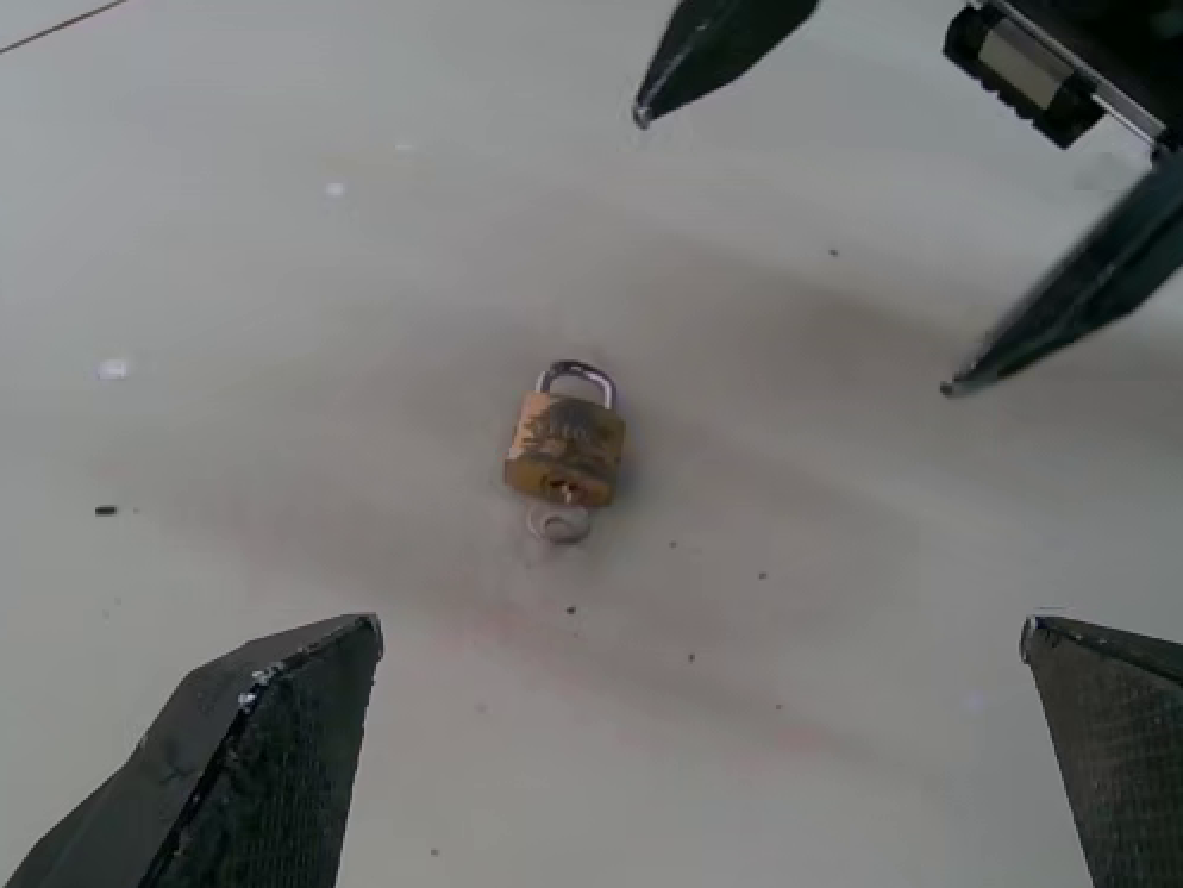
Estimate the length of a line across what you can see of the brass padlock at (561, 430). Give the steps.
Actual size: about 2.2 cm
Opposite edges: (520, 420), (622, 446)
Size in the image = sqrt((622 - 520)^2 + (446 - 420)^2) = 105 px
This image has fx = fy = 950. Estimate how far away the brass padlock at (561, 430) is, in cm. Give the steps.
Distance from the camera = focal length * actual size / size in the image = 950 * 2.2 / 105 = 19.9 cm
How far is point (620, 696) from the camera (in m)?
0.17
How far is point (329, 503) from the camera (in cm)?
17.7
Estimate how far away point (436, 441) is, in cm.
19.5
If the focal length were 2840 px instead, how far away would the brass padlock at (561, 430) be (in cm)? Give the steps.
Distance from the camera = focal length * actual size / size in the image = 2840 * 2.2 / 105 = 59.5 cm
